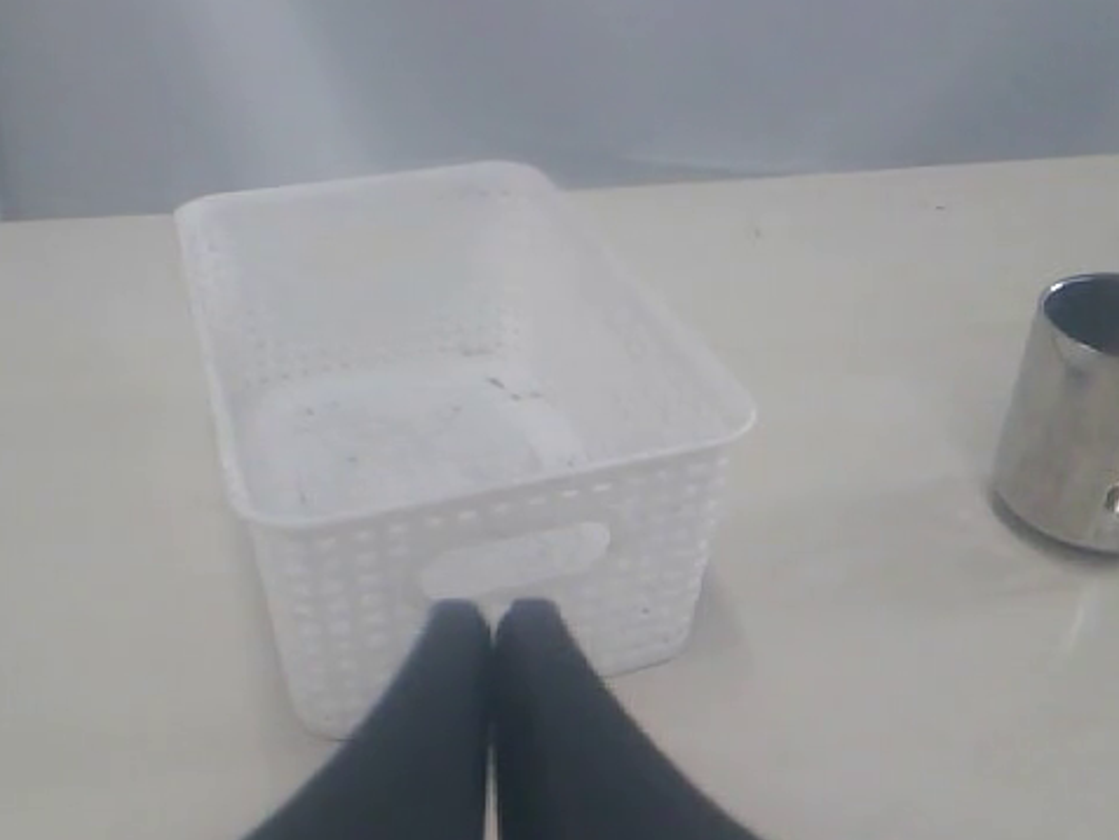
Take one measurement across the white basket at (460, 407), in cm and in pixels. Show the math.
Real size ≈ 14.5 cm
Opposite edges: (225, 478), (721, 363)
Apparent size = √((721 - 225)² + (478 - 363)²) = 509 px
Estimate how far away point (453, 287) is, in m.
0.497
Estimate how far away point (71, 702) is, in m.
0.358
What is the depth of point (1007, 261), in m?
0.607
